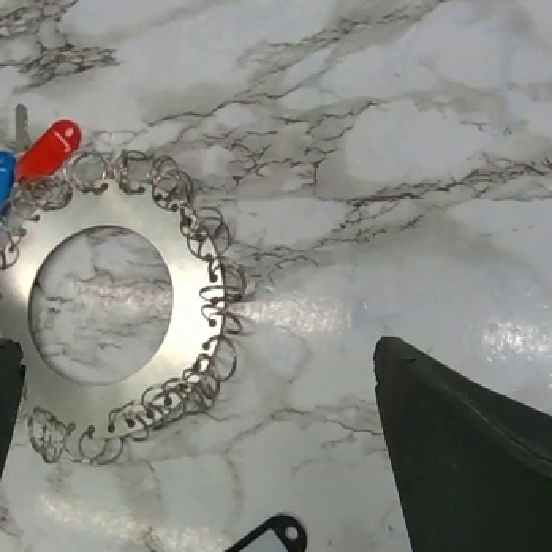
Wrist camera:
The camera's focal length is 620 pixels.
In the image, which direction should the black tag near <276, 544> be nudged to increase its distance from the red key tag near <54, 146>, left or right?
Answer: right
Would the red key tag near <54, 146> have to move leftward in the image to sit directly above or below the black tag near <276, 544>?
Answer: no
